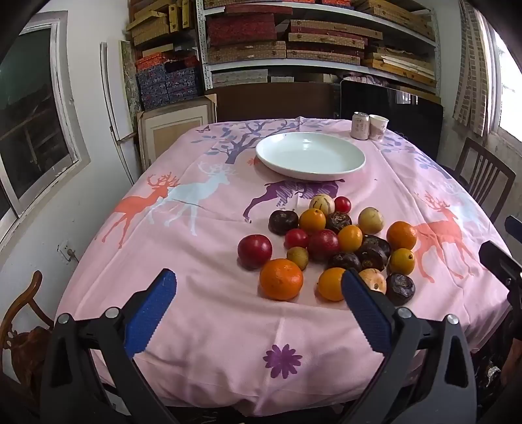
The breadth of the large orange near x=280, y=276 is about 4.4cm.
